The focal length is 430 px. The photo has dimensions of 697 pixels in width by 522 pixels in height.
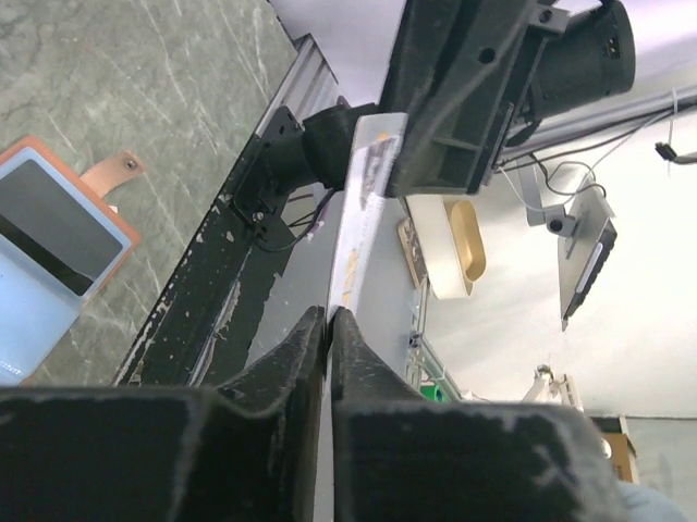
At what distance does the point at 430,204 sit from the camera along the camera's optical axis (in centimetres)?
93.7

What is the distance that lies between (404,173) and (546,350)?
1799mm

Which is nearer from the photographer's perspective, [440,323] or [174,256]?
[174,256]

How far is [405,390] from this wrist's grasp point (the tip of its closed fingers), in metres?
0.071

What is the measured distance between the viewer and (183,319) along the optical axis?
38.3 cm

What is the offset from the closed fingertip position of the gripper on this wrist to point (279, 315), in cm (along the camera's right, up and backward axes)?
(-8.1, -4.2, -34.8)

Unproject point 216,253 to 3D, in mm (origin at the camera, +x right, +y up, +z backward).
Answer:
(-133, 10, -430)

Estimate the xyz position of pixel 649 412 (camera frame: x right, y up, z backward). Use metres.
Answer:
(1.461, -0.721, -2.039)

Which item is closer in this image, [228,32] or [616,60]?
[616,60]

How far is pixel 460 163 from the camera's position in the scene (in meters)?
0.218

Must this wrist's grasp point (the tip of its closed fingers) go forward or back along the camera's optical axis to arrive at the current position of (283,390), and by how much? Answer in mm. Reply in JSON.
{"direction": "back", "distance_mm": 72}

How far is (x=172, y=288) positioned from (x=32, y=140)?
0.498 feet

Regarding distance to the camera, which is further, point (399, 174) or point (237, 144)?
point (237, 144)

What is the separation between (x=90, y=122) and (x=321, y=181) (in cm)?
23.1

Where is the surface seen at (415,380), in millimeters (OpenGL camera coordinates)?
(129, -222, -812)

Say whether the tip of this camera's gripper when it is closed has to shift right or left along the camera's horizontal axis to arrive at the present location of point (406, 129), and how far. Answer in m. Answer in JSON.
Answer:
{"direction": "right", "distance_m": 0.022}

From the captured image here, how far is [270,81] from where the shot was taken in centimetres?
57.1

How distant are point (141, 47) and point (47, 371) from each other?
296mm

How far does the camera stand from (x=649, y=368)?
167.9 centimetres

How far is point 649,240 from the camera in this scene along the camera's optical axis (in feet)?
3.506

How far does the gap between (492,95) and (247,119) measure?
37.6cm

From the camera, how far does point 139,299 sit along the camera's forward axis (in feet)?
1.147

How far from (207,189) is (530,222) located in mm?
640

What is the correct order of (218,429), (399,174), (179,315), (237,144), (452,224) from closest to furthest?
(218,429) → (399,174) → (179,315) → (237,144) → (452,224)

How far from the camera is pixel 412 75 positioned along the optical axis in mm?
183

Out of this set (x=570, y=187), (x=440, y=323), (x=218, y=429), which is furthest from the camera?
(x=440, y=323)

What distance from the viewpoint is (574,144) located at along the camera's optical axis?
2.385 feet
